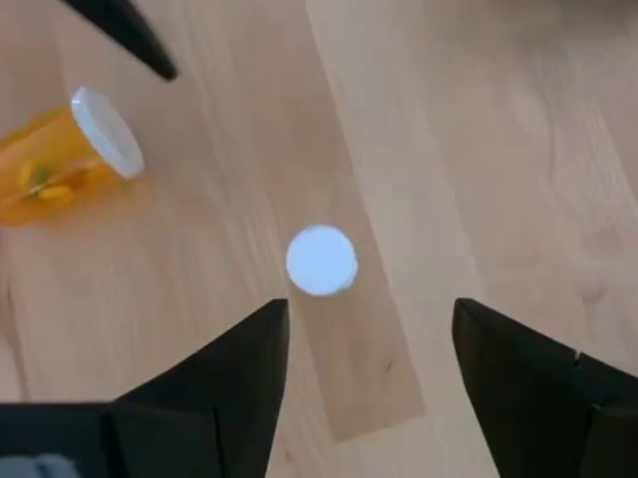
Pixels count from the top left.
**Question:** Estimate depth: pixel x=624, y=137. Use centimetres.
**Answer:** around 22.9 cm

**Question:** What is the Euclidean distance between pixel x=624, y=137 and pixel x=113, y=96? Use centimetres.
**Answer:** around 28.0 cm

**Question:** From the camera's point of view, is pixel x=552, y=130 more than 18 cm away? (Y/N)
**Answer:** Y

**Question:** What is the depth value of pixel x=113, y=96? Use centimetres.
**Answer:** around 23.7 cm

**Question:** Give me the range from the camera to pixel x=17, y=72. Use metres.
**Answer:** around 0.241 m

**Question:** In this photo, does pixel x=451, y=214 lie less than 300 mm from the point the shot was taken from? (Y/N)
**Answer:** Y

